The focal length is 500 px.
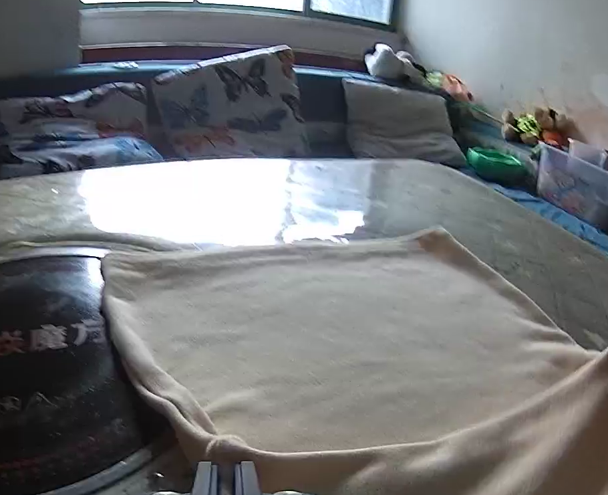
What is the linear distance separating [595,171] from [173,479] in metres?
2.100

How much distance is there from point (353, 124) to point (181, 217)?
1979mm

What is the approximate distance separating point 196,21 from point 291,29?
1.895 feet

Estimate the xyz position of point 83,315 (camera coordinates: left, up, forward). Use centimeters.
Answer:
(13.0, -3.7, 27.1)

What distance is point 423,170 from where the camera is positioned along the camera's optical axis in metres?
0.705

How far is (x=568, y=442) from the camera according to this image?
0.178 m

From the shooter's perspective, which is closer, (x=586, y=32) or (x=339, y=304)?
(x=339, y=304)

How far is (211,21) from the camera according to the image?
8.494 feet

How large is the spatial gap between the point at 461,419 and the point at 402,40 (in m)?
3.374

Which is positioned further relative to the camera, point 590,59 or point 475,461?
point 590,59

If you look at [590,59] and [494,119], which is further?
[494,119]

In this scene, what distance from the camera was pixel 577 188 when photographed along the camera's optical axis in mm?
1876

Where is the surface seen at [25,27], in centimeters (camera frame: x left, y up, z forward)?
(106.2, 96.8, 165.7)

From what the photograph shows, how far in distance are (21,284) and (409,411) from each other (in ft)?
0.843

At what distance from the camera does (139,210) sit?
43.2 cm

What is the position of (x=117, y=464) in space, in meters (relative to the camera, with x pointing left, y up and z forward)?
(0.074, -0.086, 0.175)

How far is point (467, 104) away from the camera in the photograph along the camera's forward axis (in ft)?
8.405

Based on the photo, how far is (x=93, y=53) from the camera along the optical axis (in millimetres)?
2091

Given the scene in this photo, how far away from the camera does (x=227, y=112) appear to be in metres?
1.947

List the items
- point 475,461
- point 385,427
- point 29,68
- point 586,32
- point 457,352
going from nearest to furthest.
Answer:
point 475,461
point 385,427
point 457,352
point 29,68
point 586,32

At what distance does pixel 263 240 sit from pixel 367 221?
4.70 inches

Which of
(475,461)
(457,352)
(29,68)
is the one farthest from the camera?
(29,68)

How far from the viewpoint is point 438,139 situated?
233.2cm
